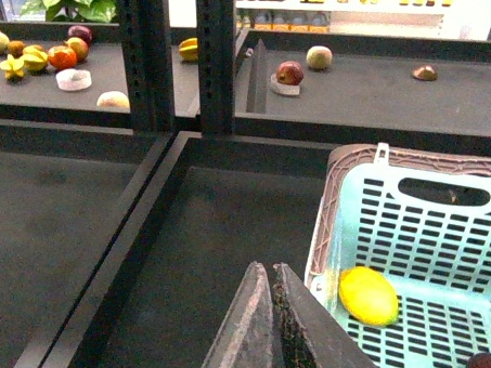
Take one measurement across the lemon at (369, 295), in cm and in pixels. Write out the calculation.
Actual span ≈ 6.9 cm
Endpoints: (369, 267), (369, 324)
Span in pixels = 324 - 267 = 57 px
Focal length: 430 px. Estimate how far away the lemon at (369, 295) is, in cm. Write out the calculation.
Depth = focal length * actual span / span in pixels = 430 * 6.9 / 57 = 52.1 cm
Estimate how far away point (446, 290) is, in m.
0.584
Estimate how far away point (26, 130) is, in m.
0.915
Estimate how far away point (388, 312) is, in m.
0.526
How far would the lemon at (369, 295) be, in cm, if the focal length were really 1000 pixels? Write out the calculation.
Depth = focal length * actual span / span in pixels = 1000 * 6.9 / 57 = 121.1 cm
